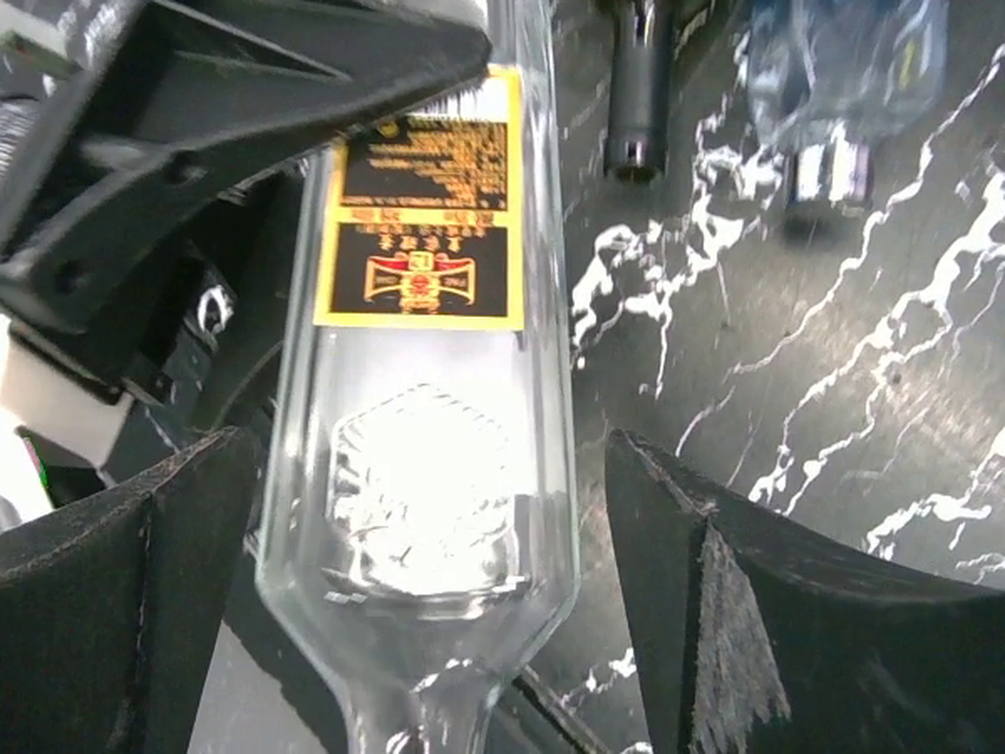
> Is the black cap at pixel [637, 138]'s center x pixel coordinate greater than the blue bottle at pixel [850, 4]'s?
no
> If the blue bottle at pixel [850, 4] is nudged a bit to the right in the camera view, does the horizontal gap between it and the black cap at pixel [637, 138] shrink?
no
